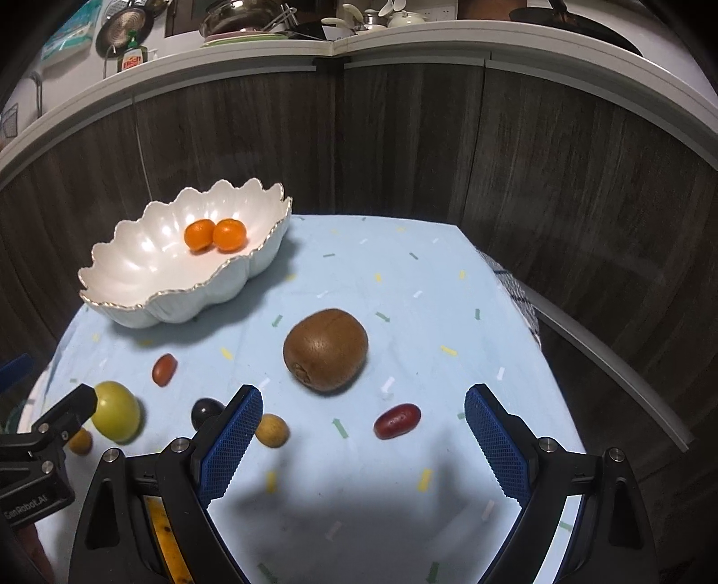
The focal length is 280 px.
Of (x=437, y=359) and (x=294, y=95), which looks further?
(x=294, y=95)

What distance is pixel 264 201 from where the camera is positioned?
0.338 m

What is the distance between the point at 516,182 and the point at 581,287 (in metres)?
0.172

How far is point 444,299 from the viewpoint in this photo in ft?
0.886

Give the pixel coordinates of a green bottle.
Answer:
[133, 56]

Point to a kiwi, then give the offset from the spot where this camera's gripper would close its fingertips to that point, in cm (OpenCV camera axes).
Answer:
(326, 356), offset (-2.4, -0.7, 4.2)

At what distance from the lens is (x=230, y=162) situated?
0.470 metres

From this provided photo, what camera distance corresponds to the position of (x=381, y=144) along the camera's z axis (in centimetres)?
47.7

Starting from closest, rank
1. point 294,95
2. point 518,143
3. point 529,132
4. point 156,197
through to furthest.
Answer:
point 529,132 < point 518,143 < point 156,197 < point 294,95

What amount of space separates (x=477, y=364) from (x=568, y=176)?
0.884 ft

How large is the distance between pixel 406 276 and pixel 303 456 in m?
0.210

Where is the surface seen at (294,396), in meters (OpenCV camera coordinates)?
(-0.050, 0.064, 0.192)

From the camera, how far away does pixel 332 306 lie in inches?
10.31

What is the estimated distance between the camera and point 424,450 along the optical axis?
0.530ft

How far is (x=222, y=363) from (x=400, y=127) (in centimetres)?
47.0

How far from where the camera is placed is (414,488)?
0.469 ft

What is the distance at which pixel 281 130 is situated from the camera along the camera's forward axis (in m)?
0.492

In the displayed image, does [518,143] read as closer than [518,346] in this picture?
No

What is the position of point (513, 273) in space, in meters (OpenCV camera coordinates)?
(0.235, -0.057, 0.384)
